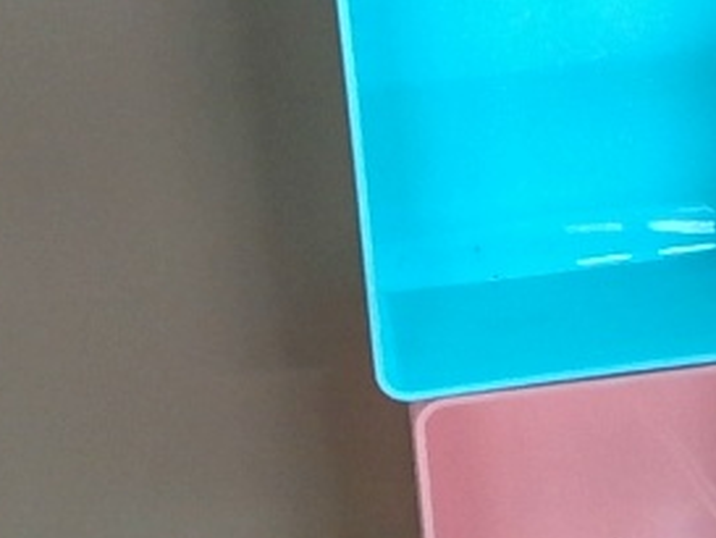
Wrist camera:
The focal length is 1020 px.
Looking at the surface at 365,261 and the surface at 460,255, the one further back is the surface at 460,255.
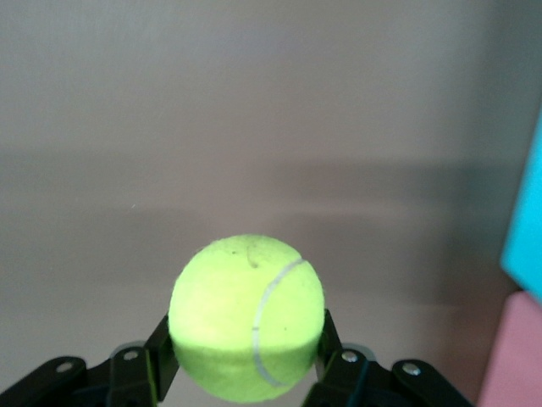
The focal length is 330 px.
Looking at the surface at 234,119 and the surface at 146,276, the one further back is the surface at 146,276.
